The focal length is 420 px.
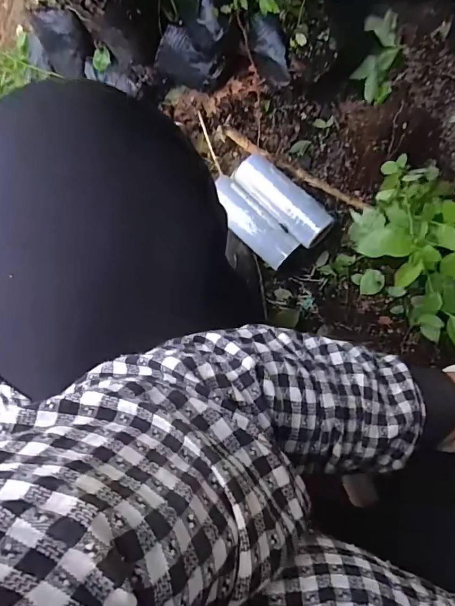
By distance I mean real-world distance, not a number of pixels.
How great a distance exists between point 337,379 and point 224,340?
0.272 feet

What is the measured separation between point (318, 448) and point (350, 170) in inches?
17.84

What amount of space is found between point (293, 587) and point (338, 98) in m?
0.604

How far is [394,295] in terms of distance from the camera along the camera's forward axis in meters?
0.593

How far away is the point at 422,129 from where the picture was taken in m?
0.523

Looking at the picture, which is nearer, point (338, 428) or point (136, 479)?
point (136, 479)

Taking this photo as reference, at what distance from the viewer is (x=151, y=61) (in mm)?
633

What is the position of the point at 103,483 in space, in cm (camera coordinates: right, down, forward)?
(-3.8, 5.6, 13.1)

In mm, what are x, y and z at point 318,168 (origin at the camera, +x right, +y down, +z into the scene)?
(133, -195, 620)

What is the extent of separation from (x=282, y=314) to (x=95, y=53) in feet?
1.600

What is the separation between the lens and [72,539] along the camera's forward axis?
0.351 feet

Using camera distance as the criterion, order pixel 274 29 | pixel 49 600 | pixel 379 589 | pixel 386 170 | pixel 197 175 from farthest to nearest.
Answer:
1. pixel 274 29
2. pixel 386 170
3. pixel 197 175
4. pixel 379 589
5. pixel 49 600

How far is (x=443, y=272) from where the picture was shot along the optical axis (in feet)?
1.530

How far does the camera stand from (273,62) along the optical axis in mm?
583

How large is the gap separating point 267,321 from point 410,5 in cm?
45.3

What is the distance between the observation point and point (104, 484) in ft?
0.429

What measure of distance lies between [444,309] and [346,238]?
0.189 metres

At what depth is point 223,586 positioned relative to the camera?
0.147 m

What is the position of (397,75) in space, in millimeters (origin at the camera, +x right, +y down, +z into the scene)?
(227, -305, 571)

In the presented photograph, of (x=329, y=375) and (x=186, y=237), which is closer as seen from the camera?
(x=329, y=375)

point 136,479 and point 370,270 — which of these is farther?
point 370,270

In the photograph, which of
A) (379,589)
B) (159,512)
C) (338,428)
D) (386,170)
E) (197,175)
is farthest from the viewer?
(386,170)

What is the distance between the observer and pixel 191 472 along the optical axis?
6.31 inches
